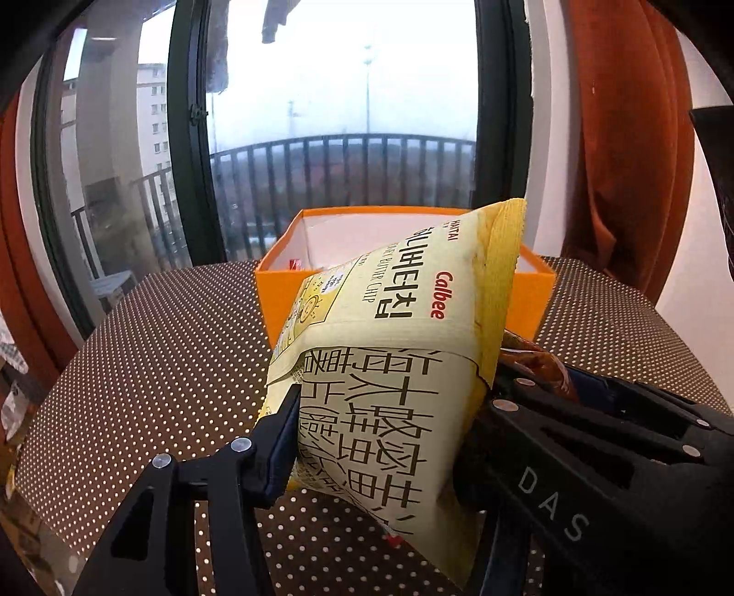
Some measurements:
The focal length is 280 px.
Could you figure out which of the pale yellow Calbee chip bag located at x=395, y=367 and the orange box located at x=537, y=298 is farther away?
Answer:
the orange box
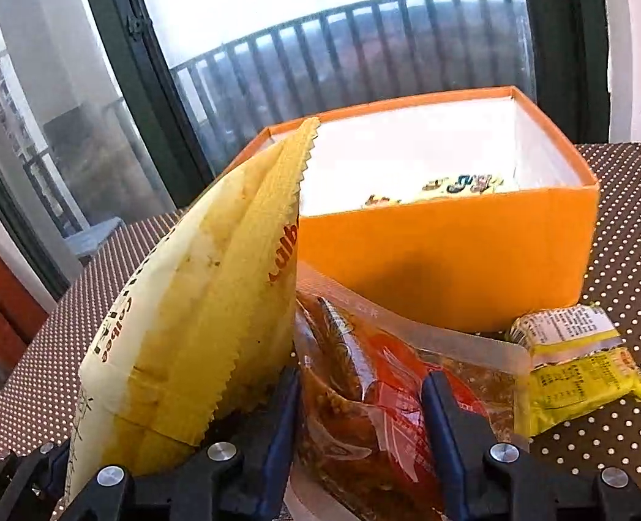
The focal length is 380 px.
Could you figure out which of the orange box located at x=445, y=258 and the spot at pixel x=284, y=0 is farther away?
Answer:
the spot at pixel x=284, y=0
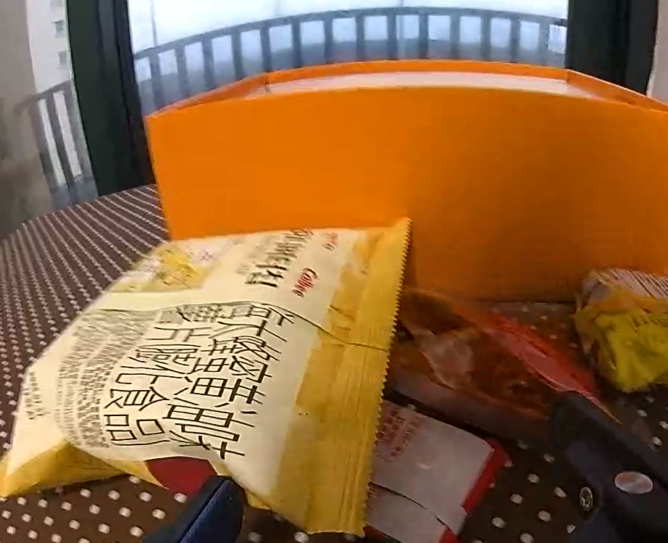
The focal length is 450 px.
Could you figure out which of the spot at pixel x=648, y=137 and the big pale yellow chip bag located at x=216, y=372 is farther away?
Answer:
the spot at pixel x=648, y=137
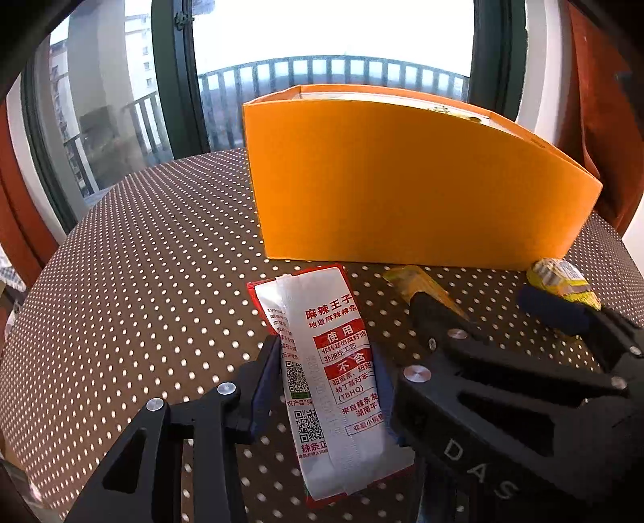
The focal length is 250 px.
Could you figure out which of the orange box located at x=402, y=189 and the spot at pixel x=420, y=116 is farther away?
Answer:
the orange box located at x=402, y=189
